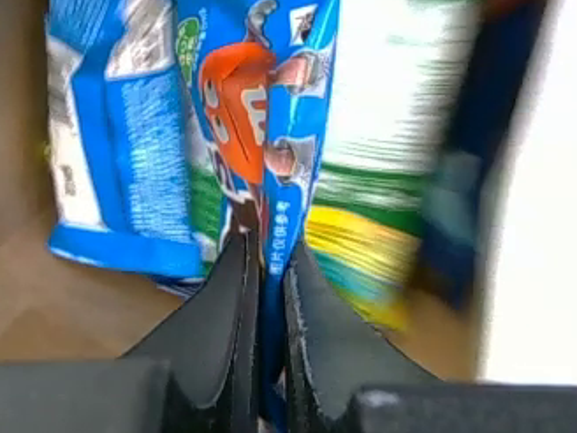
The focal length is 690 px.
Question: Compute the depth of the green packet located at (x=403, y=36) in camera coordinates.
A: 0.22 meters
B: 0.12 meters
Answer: A

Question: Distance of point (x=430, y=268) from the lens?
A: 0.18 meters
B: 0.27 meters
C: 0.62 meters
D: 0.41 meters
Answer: B

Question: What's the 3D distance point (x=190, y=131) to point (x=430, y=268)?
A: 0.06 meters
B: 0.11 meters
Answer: B

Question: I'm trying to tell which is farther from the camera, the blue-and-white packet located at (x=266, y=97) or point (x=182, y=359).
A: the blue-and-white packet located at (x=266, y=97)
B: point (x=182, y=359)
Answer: A

